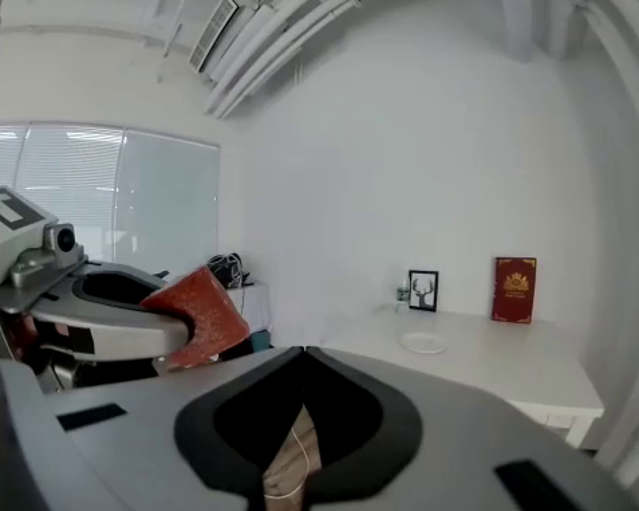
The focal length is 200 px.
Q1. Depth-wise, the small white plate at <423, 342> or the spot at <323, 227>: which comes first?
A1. small white plate at <423, 342>

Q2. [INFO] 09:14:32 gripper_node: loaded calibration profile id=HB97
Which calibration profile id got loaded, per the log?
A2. The log shows calibration profile HB97 was loaded.

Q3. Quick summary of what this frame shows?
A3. A wide-angle view past a gripper's jaws into a white room, with another gripper holding something red on the left and a white table against the wall with a plate, a framed picture and a red book on it.

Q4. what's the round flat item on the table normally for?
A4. serving food

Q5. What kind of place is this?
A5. indoor room with white walls

